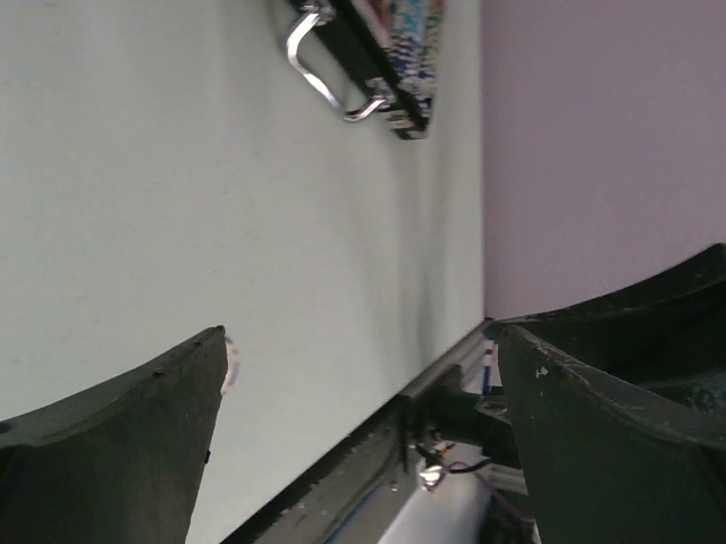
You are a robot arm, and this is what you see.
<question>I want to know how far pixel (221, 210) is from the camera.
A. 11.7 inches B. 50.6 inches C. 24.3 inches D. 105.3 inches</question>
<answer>A. 11.7 inches</answer>
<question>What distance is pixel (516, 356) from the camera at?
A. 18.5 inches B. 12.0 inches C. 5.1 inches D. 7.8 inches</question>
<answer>C. 5.1 inches</answer>
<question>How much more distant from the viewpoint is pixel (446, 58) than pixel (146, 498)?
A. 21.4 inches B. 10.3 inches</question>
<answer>A. 21.4 inches</answer>
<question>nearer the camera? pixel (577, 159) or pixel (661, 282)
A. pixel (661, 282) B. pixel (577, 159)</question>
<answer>A. pixel (661, 282)</answer>
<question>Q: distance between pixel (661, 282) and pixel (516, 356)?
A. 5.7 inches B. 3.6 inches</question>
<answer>A. 5.7 inches</answer>
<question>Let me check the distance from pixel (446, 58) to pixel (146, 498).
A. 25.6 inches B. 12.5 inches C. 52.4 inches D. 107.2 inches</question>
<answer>A. 25.6 inches</answer>
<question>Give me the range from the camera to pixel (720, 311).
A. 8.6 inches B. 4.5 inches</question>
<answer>A. 8.6 inches</answer>
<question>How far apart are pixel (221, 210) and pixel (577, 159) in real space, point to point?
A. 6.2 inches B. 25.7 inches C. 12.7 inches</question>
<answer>B. 25.7 inches</answer>
